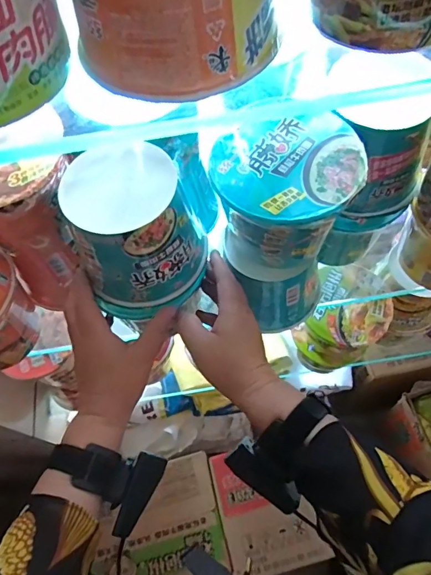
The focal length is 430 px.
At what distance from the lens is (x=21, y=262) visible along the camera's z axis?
1.775 ft

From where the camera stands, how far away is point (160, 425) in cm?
100.0

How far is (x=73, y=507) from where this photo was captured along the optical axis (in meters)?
0.330

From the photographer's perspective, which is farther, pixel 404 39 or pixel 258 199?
pixel 258 199

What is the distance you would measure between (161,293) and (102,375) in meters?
0.096

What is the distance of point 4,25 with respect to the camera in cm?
21.5

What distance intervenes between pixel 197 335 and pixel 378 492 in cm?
19.2

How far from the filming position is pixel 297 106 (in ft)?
1.323

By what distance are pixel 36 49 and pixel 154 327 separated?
0.251 metres

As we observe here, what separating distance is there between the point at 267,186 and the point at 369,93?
0.486ft

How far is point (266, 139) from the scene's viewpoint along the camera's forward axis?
37.9 centimetres

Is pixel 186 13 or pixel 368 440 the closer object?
pixel 186 13

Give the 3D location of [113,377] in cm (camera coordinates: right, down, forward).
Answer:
(-9.5, 8.4, 39.5)

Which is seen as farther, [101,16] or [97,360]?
[97,360]

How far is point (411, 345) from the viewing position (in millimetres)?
912

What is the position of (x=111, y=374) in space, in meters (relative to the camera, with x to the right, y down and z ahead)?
(-0.096, 0.081, 0.395)

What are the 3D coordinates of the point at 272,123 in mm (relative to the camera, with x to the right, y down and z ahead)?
(52, -150, 390)

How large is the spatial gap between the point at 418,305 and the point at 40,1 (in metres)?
0.624

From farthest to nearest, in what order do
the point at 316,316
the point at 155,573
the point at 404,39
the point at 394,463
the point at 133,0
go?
the point at 155,573 → the point at 316,316 → the point at 394,463 → the point at 404,39 → the point at 133,0

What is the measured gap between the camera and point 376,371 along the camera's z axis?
922 millimetres

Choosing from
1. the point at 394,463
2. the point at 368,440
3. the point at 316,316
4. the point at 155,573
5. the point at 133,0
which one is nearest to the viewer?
the point at 133,0

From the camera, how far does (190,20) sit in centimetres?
22.4

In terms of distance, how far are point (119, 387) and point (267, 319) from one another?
0.197m
